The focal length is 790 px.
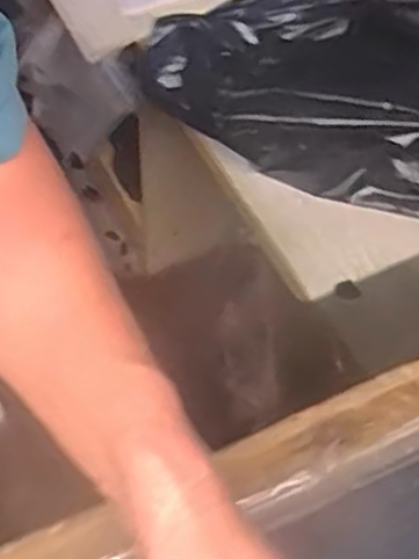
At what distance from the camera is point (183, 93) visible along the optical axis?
590mm

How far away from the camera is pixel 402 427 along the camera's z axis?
40.0cm

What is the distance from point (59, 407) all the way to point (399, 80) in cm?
52.0

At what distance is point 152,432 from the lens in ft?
0.968

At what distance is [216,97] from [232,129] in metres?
0.052

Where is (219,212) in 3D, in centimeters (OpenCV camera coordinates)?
(1.4, -10.0, 120.1)

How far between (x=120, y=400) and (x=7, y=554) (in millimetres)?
124

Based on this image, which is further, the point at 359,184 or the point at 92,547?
the point at 359,184

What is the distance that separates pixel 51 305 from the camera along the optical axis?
0.322 metres

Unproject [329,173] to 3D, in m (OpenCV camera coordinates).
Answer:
(0.100, -0.090, 0.689)

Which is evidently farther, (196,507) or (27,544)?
(27,544)

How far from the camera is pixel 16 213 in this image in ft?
1.120

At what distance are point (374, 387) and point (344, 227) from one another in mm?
309

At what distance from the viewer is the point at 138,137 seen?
121.4cm

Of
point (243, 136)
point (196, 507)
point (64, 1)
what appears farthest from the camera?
point (64, 1)

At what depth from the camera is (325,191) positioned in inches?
27.92

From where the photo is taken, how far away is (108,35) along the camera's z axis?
2.585 feet

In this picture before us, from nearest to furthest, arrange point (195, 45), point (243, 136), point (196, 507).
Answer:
point (196, 507), point (195, 45), point (243, 136)

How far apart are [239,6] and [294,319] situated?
607 mm

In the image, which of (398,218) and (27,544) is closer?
(27,544)

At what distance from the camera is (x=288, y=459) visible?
1.287ft

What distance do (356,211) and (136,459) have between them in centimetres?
46.4

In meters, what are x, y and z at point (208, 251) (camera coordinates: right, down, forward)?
(-0.003, -0.043, 1.209)
